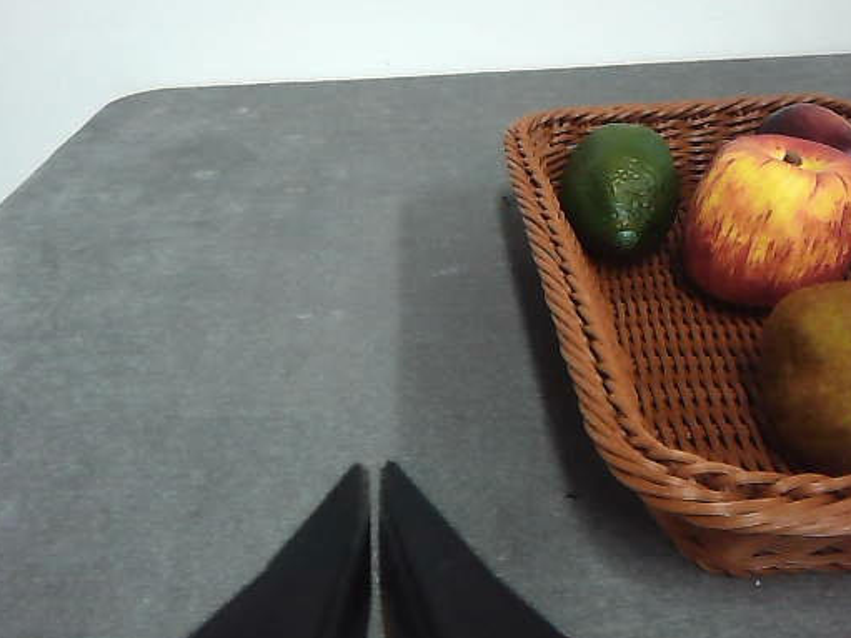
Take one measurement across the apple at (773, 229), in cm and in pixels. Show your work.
Actual span ~ 7.5 cm
Endpoints: (757, 305), (794, 137)
Span in pixels = sqrt((794 - 757)**2 + (305 - 137)**2) = 172 px
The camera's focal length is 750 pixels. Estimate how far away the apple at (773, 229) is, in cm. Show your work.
Distance = focal length * actual span / span in pixels = 750 * 7.5 / 172 = 32.7 cm
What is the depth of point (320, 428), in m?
0.307
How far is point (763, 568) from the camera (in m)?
0.224
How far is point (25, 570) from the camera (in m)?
0.257
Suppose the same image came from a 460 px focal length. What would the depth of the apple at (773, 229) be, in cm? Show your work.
Distance = focal length * actual span / span in pixels = 460 * 7.5 / 172 = 20.1 cm
